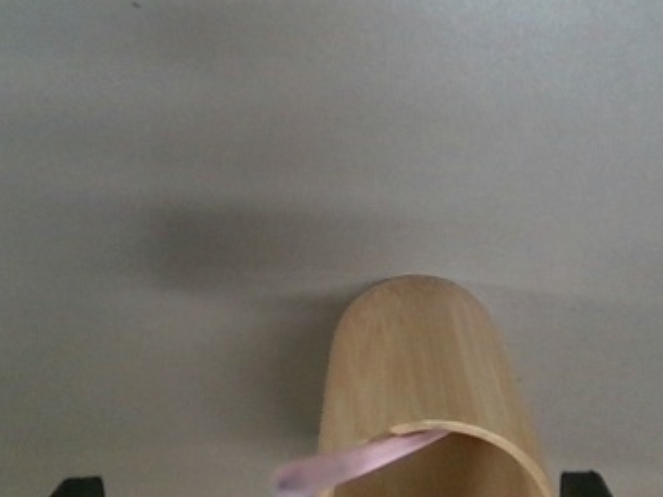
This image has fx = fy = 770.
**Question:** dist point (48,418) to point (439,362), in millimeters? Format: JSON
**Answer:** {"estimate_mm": 205}

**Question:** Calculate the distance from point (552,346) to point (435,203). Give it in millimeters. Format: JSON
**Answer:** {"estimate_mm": 88}

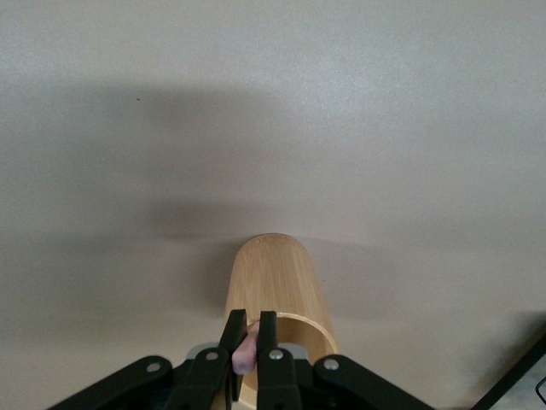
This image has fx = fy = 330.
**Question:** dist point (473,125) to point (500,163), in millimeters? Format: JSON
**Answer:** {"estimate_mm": 46}

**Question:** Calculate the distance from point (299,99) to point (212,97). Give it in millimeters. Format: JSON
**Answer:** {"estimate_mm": 71}

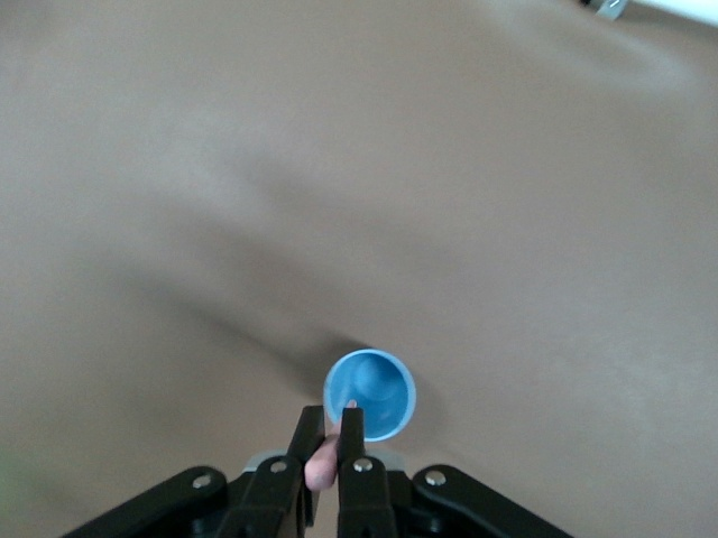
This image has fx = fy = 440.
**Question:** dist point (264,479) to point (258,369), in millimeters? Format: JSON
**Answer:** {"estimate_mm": 400}

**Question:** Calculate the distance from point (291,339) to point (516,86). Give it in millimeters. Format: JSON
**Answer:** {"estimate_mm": 386}

